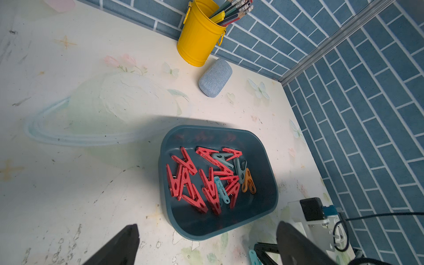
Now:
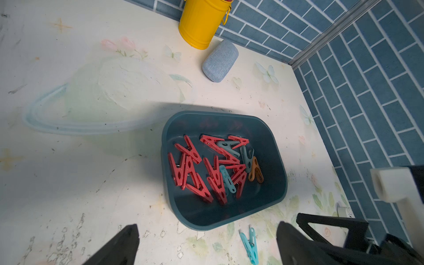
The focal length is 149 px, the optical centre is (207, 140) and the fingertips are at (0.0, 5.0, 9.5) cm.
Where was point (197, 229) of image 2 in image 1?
[193, 238]
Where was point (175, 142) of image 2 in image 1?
[172, 154]
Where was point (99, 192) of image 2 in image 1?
[97, 202]
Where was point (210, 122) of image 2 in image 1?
[205, 135]
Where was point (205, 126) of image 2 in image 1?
[201, 138]
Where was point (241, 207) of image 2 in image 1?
[235, 217]
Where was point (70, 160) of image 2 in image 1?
[70, 171]
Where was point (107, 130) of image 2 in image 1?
[107, 142]
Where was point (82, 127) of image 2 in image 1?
[83, 139]
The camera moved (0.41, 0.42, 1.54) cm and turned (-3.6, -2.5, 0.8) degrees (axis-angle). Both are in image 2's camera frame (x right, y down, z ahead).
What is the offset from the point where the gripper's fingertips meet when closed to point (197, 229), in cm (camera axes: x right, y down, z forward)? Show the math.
Match in image 1: (193, 238)
Lens distortion: small
Corrected for the turn = (193, 238) rotated by (3.6, 2.5, -0.8) degrees = (201, 225)
Parallax in x = 201 - 197 = 4 px, too small to triangulate
Estimated depth ≈ 18.7 cm
Right of the camera ≈ -1.2 cm
Down from the camera ≈ 10.4 cm
Offset = (right, down, depth) - fingertips = (-1.2, 10.4, 18.7) - (0.0, 5.0, 9.5) = (-1.2, 5.4, 9.2) cm
Between the fingers? no
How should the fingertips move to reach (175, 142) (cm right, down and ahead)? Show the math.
Match in image 1: (172, 154)
Lens distortion: small
Corrected for the turn = (172, 154) rotated by (3.6, 2.5, -0.8) degrees = (179, 145)
Parallax in x = 179 - 175 = 4 px, too small to triangulate
Estimated depth ≈ 27.8 cm
Right of the camera = (x - centre x) * depth / focal length = (175 - 207) * 27.8 / 149 = -6.0 cm
Down from the camera = (y - centre y) * depth / focal length = (142 - 140) * 27.8 / 149 = 0.4 cm
Offset = (right, down, depth) - fingertips = (-6.0, 0.4, 27.8) - (0.0, 5.0, 9.5) = (-6.0, -4.6, 18.3) cm
Between the fingers? no
